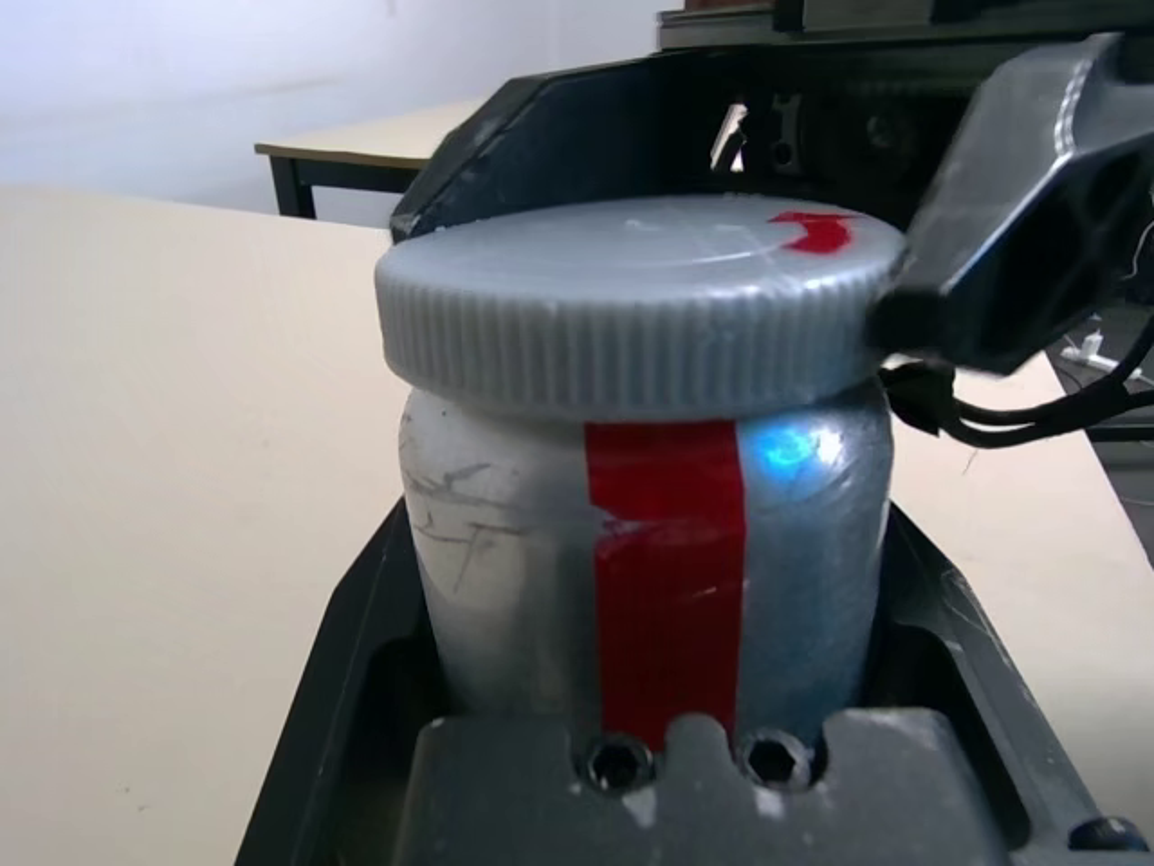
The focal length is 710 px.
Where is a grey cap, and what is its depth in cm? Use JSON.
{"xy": [691, 307], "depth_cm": 5.9}
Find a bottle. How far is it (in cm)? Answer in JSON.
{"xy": [646, 446], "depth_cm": 6.4}
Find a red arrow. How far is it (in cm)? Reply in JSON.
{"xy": [826, 233], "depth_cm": 7.6}
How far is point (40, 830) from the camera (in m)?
0.196
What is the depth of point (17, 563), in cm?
28.4
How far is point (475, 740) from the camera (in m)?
0.062
